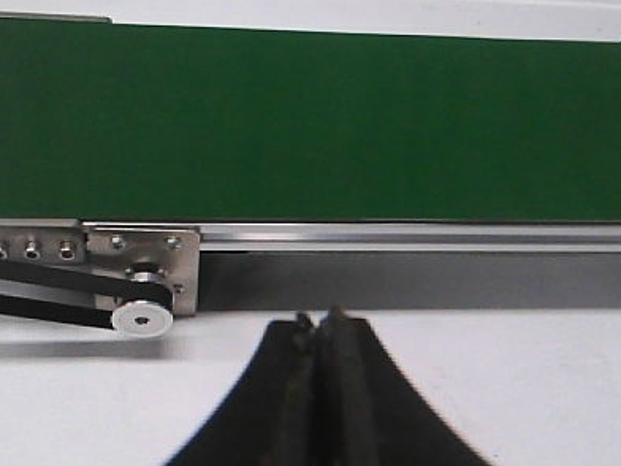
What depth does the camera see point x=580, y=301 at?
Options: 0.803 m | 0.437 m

0.437 m

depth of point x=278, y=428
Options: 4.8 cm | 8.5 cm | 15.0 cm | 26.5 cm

8.5 cm

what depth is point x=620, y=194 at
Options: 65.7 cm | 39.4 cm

39.4 cm

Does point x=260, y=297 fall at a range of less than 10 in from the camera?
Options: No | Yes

No

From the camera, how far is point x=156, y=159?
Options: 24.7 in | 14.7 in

14.7 in

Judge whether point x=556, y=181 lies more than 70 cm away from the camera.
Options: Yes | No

No

